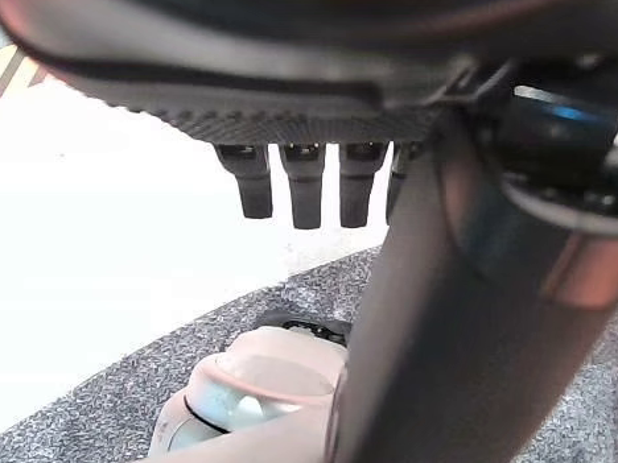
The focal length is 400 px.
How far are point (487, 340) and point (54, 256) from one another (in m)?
0.591

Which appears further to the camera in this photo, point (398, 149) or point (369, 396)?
point (398, 149)

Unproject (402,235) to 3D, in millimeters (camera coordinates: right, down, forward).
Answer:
(17, 1, 71)

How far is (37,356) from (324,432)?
52.0 cm

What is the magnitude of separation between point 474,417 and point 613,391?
0.599 meters

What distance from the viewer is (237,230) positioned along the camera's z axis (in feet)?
1.788

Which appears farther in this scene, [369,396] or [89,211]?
[89,211]

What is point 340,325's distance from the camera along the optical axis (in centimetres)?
50.2

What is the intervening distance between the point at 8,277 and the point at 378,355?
598 mm

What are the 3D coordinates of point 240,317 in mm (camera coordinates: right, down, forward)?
(-87, 112, 521)

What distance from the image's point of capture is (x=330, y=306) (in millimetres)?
526

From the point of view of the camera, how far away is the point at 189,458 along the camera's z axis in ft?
0.303

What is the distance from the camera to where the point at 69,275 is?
1.742 ft

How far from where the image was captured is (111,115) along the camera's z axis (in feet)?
1.895

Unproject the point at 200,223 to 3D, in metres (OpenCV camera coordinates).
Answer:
(-0.144, -0.009, 0.546)

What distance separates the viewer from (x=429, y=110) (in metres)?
0.067

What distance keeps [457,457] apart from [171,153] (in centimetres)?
55.4

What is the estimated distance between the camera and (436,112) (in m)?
0.067

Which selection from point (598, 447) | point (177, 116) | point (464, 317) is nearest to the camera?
point (464, 317)

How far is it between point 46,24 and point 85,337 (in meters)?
0.535

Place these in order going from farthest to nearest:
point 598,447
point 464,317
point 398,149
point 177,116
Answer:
point 598,447
point 398,149
point 177,116
point 464,317

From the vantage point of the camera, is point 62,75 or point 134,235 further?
point 134,235

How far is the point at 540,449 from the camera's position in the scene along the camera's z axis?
1.584ft
